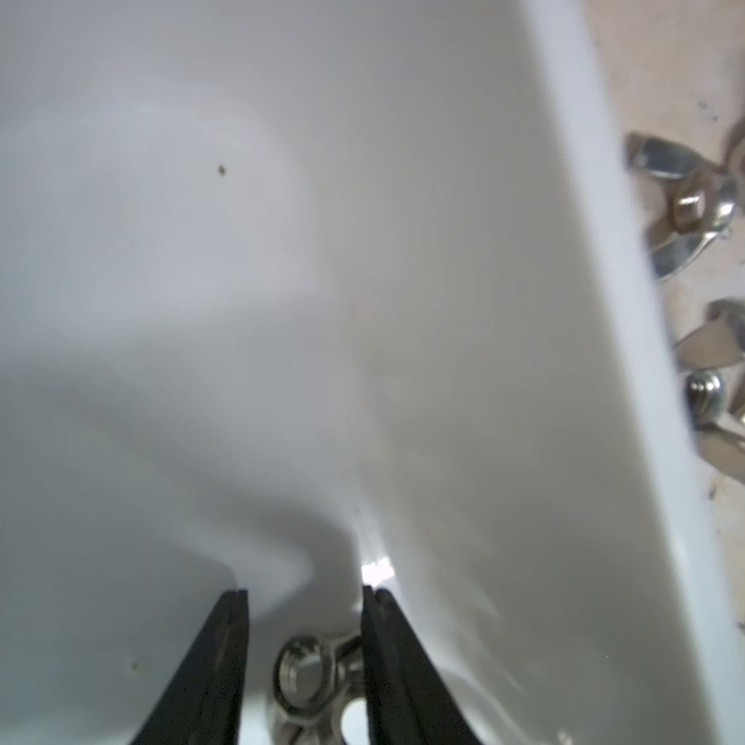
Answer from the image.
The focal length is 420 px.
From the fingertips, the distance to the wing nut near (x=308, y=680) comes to 1.4 centimeters.
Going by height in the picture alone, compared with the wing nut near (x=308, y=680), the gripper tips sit higher.
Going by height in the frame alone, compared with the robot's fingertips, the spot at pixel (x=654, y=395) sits higher.
